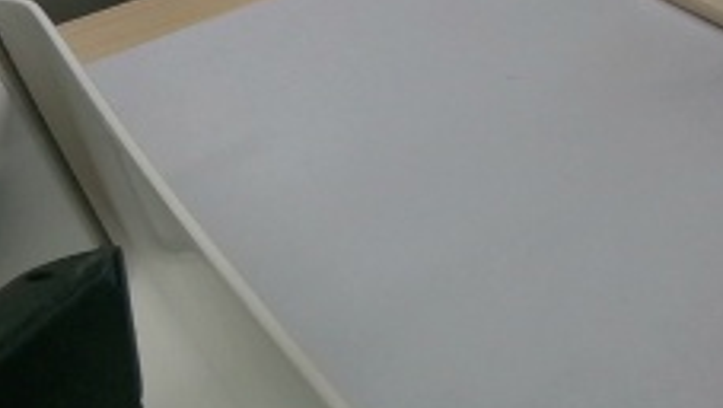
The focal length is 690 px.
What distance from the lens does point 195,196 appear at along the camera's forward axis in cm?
30.9

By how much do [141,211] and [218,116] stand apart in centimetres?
13.7

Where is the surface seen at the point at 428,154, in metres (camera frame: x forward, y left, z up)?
(0.323, -0.032, 0.023)

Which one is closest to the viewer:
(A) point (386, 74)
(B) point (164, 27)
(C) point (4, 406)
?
(C) point (4, 406)

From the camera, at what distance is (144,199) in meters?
0.200

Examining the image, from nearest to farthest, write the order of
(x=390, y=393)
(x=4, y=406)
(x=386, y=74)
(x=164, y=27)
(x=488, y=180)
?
(x=4, y=406)
(x=390, y=393)
(x=488, y=180)
(x=386, y=74)
(x=164, y=27)

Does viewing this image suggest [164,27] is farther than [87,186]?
Yes

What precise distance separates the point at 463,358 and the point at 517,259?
0.172 feet

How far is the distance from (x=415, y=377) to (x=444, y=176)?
0.349 ft

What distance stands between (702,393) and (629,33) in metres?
0.241

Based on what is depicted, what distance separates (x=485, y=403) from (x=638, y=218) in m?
0.114

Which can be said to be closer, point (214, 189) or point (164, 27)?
point (214, 189)

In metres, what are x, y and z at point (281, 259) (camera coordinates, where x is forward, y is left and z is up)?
(0.278, 0.031, -0.022)

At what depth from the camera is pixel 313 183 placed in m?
0.312

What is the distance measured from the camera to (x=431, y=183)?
30.8cm

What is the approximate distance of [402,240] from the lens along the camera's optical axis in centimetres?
28.3

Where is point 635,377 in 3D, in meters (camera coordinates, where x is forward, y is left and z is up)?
(0.230, -0.094, -0.060)

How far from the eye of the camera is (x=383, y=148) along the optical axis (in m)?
0.327

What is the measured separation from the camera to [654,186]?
30.0cm

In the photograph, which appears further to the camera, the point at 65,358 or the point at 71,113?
the point at 71,113

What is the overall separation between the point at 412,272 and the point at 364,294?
0.021m

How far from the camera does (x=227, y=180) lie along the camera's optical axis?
0.316 metres

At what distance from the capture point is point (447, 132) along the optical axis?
1.098ft
